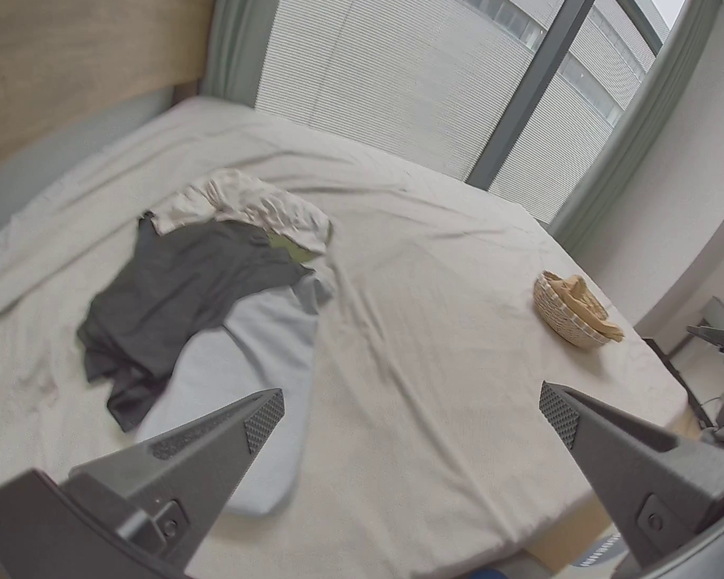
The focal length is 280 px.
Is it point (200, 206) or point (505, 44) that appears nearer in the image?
point (200, 206)

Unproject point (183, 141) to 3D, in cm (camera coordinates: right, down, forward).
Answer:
(-52.3, -39.4, 65.1)

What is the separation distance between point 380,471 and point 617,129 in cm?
219.5

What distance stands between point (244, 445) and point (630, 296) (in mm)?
2298

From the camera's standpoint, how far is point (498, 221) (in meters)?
1.12

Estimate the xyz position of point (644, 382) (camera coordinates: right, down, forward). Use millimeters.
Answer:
(859, 334, 572)

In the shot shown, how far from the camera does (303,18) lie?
0.88 m

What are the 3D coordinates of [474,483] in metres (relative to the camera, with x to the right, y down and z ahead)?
(0.139, 0.267, 0.313)

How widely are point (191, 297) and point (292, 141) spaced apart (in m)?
0.81

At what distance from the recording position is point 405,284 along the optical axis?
575 mm

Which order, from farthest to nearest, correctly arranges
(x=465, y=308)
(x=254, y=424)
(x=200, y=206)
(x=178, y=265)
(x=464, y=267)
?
1. (x=464, y=267)
2. (x=465, y=308)
3. (x=200, y=206)
4. (x=178, y=265)
5. (x=254, y=424)

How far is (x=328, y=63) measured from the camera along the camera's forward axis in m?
1.04

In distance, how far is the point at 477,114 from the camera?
126.5 centimetres

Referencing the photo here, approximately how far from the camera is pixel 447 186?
47.55 inches

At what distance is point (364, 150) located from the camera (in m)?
1.16

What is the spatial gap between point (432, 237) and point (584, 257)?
180.2 cm

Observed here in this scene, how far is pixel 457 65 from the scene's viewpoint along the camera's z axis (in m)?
1.07

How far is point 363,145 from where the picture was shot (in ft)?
4.03

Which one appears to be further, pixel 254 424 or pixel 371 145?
pixel 371 145

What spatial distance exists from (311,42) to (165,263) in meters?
1.24

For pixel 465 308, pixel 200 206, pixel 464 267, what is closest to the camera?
pixel 200 206

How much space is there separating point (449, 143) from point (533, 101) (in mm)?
546
